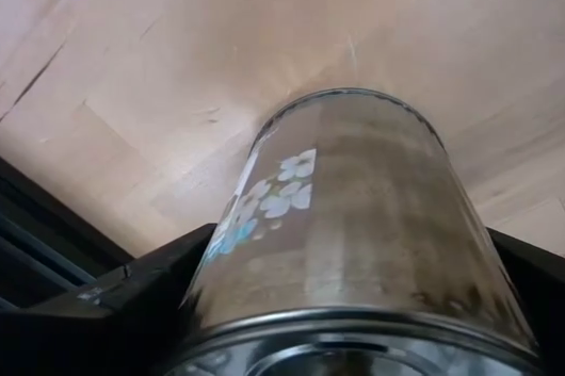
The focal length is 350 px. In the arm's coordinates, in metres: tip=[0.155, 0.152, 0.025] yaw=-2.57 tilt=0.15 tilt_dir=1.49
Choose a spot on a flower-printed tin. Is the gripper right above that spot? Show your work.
Flower-printed tin: at (342, 216)
Spot straight below the gripper: (346, 202)
Gap right in the image ≈ -0.001 m
Gap up in the image ≈ 0.028 m (measured in the arm's xy plane; from this camera angle, the point appears below the landing spot)
Image right, in the arm's axes = (cos(yaw), sin(yaw)) = (cos(-2.57), sin(-2.57)) = (-0.841, -0.541)
Image up, in the arm's axes = (-sin(yaw), cos(yaw)) = (0.541, -0.841)
Move = gap right × image right + gap up × image up = -0.001 × (-0.841, -0.541) + 0.028 × (0.541, -0.841) = (0.016, -0.023) m
Goal = tip + move = (0.155, 0.152) + (0.016, -0.023) = (0.171, 0.129) m
Distance to move = √(0.016² + (-0.023)²) = 0.028 m
Lined up (within 0.02 m)? 0.028 ≥ 0.02, so no
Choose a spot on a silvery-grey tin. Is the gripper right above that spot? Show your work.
Silvery-grey tin: at (342, 238)
Spot straight below the gripper: (346, 202)
Gap right in the image ≈ -0.001 m
Gap up in the image ≈ 0.027 m (measured in the arm's xy plane; from this camera angle, the point appears below the landing spot)
Image right, in the arm's axes = (cos(yaw), sin(yaw)) = (cos(-2.57), sin(-2.57)) = (-0.841, -0.541)
Image up, in the arm's axes = (-sin(yaw), cos(yaw)) = (0.541, -0.841)
Move = gap right × image right + gap up × image up = -0.001 × (-0.841, -0.541) + 0.027 × (0.541, -0.841) = (0.015, -0.022) m
Goal = tip + move = (0.155, 0.152) + (0.015, -0.022) = (0.170, 0.130) m
Distance to move = √(0.015² + (-0.022)²) = 0.027 m
Lined up (within 0.02 m)? 0.027 ≥ 0.02, so no
